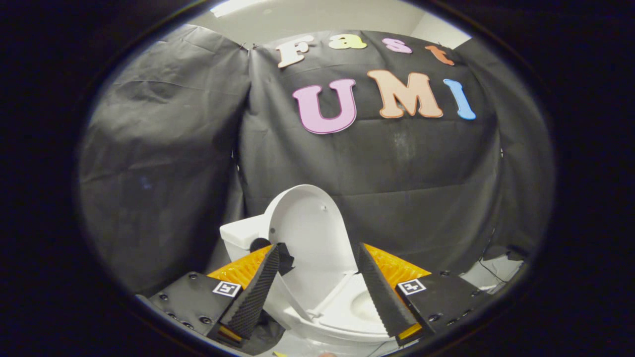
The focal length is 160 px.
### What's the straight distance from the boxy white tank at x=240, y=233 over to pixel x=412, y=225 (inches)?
Roughly 28.2 in

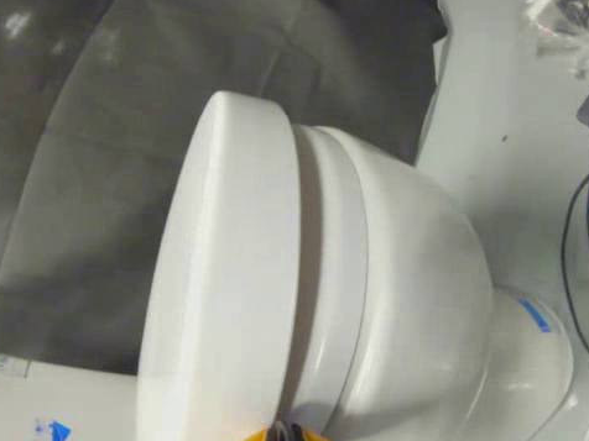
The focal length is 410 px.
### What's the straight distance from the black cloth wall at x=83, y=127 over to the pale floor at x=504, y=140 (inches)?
Roughly 27.8 in

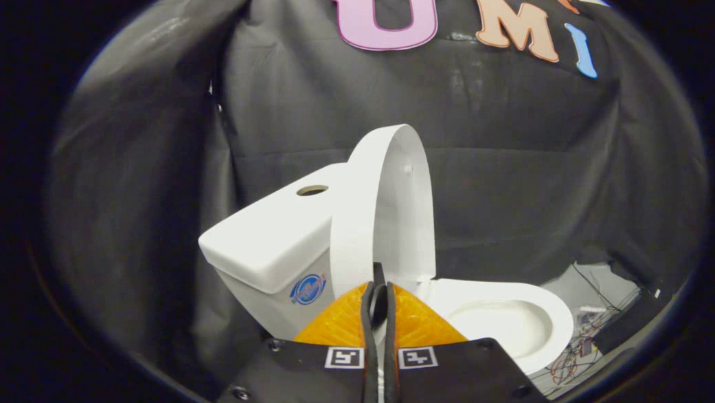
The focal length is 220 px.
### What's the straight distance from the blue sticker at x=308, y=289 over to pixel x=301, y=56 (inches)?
Roughly 24.9 in

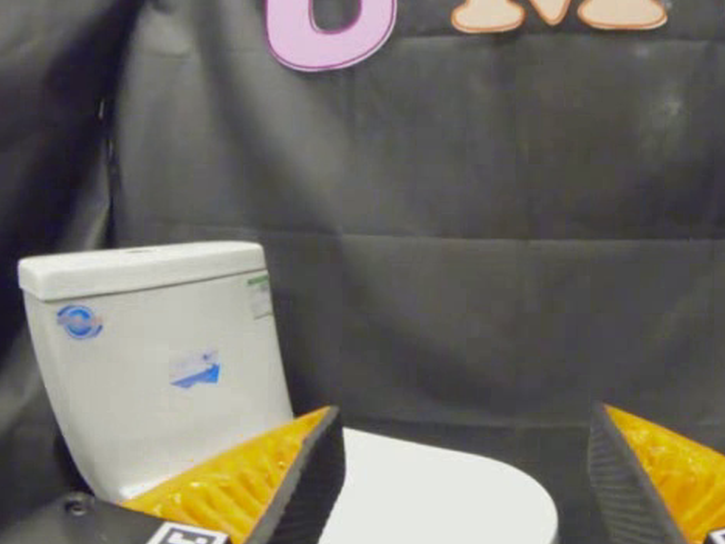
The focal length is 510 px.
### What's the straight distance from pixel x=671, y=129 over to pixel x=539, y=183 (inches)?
Roughly 9.8 in

